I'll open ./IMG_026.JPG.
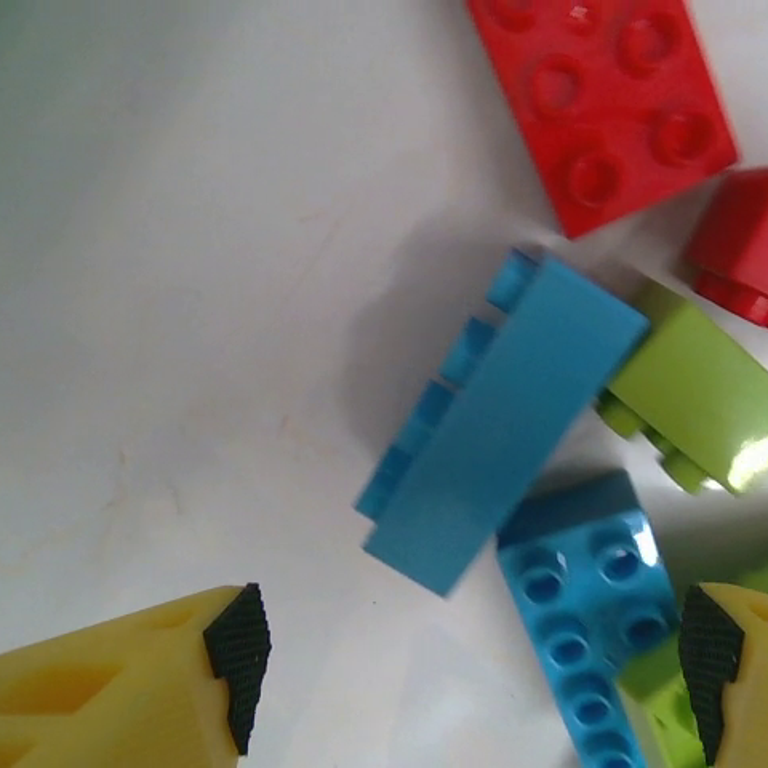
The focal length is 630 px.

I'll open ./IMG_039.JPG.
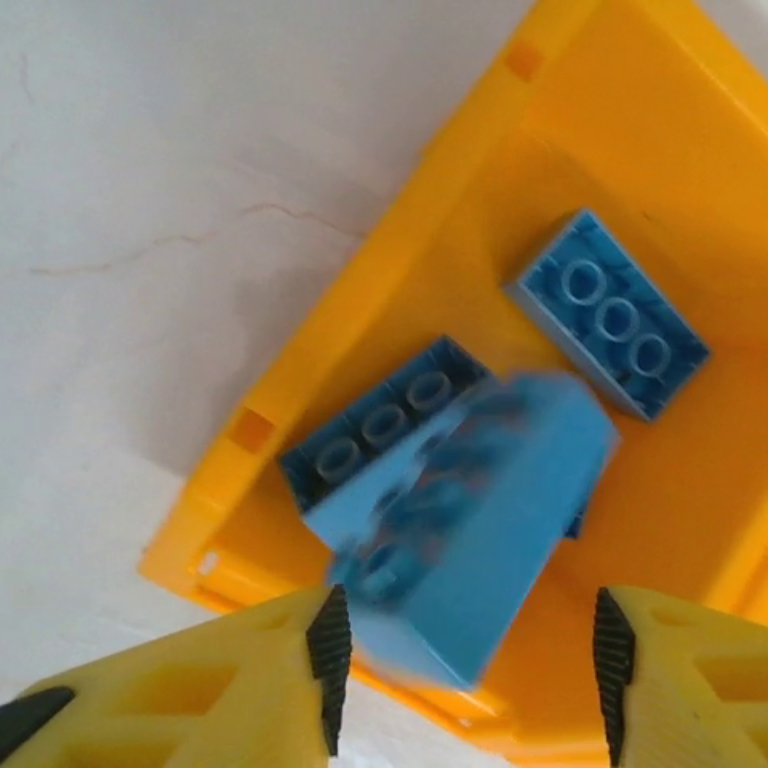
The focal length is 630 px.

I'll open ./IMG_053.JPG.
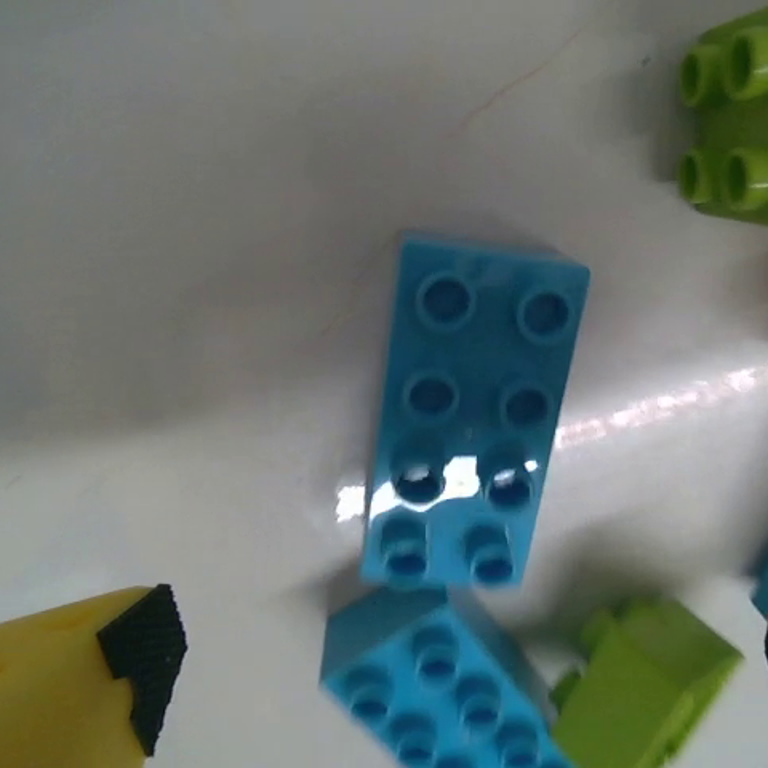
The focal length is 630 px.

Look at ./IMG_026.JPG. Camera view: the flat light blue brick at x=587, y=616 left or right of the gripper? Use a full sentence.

In the photo, the flat light blue brick at x=587, y=616 is found to the right of the gripper.

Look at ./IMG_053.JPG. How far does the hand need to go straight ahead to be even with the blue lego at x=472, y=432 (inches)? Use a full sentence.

The axial distance from the jaws to the blue lego at x=472, y=432 is 1.0 inches.

